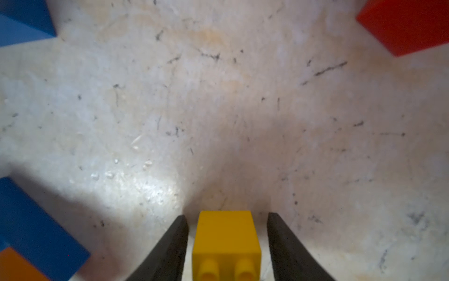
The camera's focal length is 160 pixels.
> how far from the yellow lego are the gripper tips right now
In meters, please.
0.028 metres.
